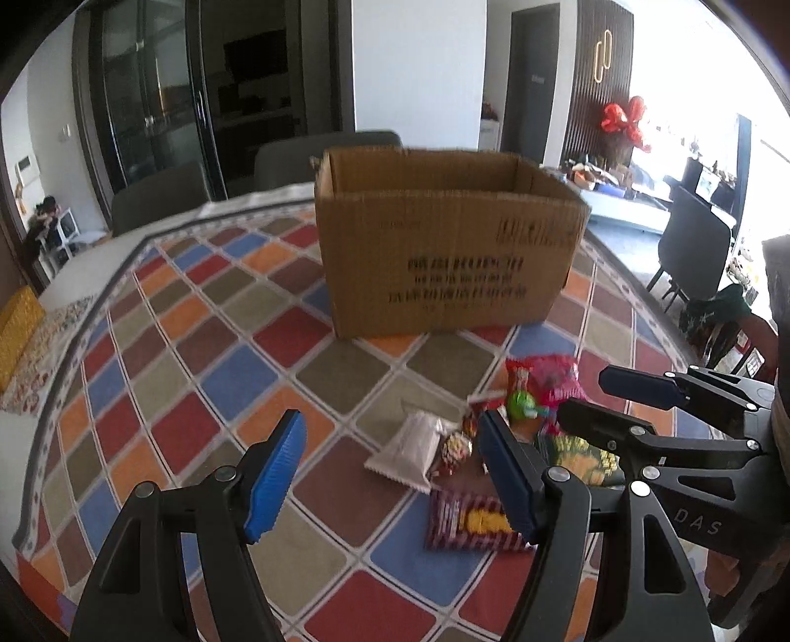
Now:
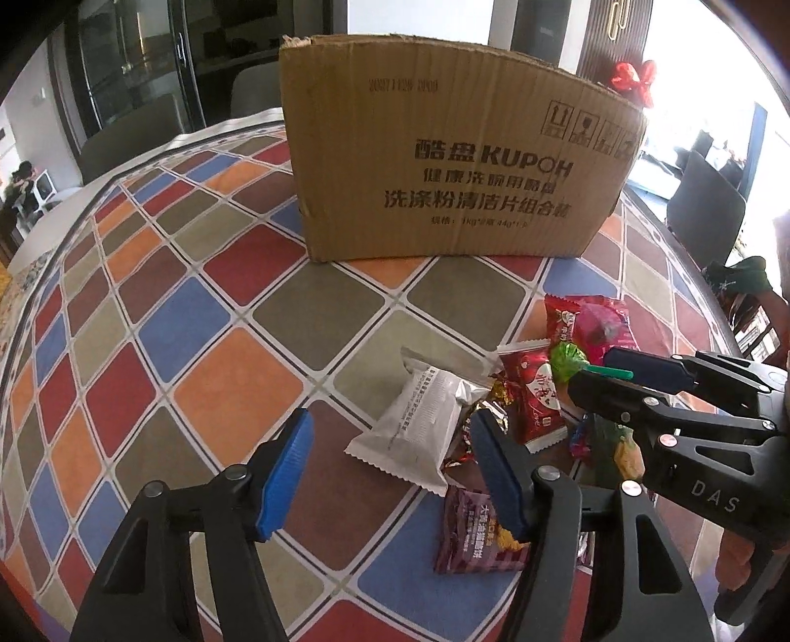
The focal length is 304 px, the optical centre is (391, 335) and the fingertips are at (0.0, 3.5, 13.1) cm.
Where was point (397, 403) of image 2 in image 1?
[397, 434]
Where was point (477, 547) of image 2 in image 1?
[452, 531]
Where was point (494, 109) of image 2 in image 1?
[460, 233]
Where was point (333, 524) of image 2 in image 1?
[354, 515]
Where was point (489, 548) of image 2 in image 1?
[461, 532]
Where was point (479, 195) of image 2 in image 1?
[455, 290]
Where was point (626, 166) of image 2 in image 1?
[571, 249]
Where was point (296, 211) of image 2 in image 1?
[324, 297]
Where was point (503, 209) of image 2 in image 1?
[474, 297]
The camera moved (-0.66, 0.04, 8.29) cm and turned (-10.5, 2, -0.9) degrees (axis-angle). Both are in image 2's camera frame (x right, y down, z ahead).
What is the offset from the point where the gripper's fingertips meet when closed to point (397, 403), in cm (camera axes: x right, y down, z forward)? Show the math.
In image 1: (397, 434)
Lens distortion: too large to triangulate
Depth by eye ≈ 13.6 cm
Right of the camera = (x − centre x) × depth ÷ focal length = (397 − 391) × 13.6 ÷ 304 = 0.3 cm
Down from the camera = (y − centre y) × depth ÷ focal length = (403 − 335) × 13.6 ÷ 304 = 3.0 cm
Offset = (right, down, depth) − fingertips = (0.3, 3.0, 13.6) − (0.0, 3.5, 13.1) = (0.3, -0.5, 0.5) cm
Is that point where the fingertips would close? maybe
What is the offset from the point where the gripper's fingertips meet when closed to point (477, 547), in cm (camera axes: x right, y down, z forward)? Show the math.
In image 1: (452, 531)
Lens distortion: large, but it has little effect on this depth
With the camera's turn undone = (452, 531) rotated by (10.5, -2, 0.9) degrees = (434, 460)
Disparity in y = 460 − 547 = -87 px
Pixels from centre = 460 − 335 = 125 px
Depth = (focal length × move down − pixels from centre × move ahead) ÷ disparity = (304 × 0.04 − 125 × 8.29) ÷ (-87) = (12.16 − 1036.25) ÷ (-87) = -1024.09 ÷ (-87) = 11.8 cm
Right of the camera ≈ 4.2 cm
Down from the camera ≈ 10.4 cm
Offset = (right, down, depth) − fingertips = (4.2, 10.4, 11.8) − (0.0, 3.5, 13.1) = (4.2, 6.9, -1.3) cm
Is that point where the fingertips would close? no
